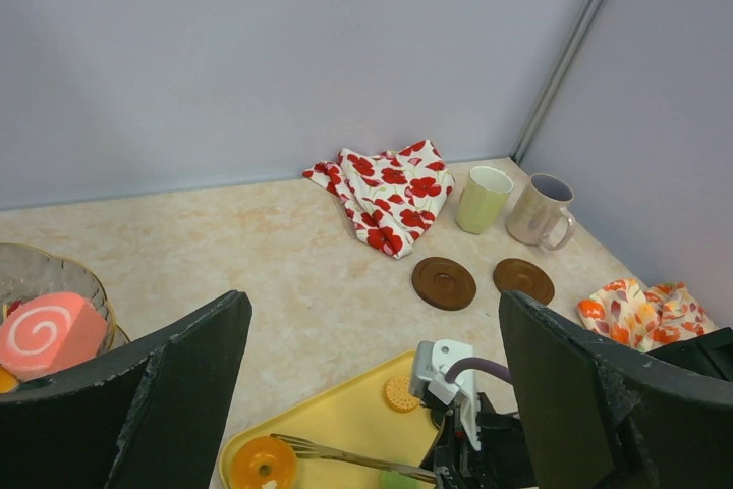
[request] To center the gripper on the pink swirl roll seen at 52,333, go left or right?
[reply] left
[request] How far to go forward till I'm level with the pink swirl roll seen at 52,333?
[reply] approx. 5.2 cm
